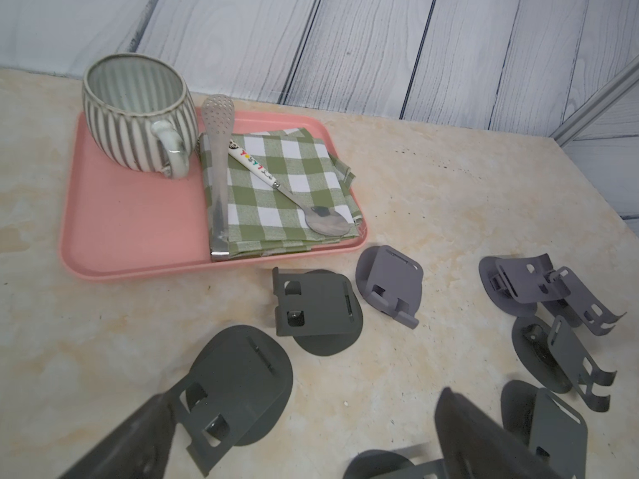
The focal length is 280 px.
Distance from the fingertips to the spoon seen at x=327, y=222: 23.5 centimeters.
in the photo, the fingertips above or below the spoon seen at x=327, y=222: Below.
